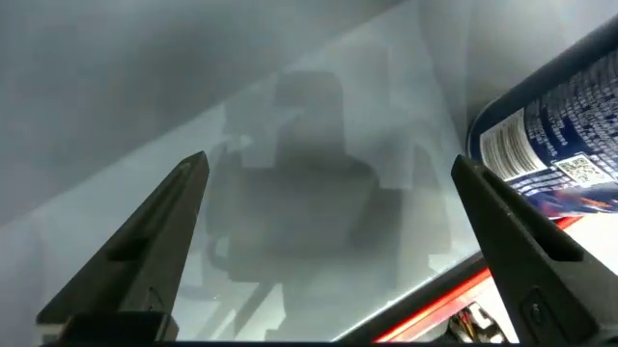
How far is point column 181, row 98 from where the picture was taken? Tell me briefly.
Looks like 17.7 centimetres.
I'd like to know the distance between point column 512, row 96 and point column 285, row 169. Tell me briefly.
About 11.0 centimetres.
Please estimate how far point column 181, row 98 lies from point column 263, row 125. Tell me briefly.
My estimate is 5.0 centimetres.
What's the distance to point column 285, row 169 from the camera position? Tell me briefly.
Around 16.7 centimetres.
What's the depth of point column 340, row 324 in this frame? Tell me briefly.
Close to 15.0 centimetres.
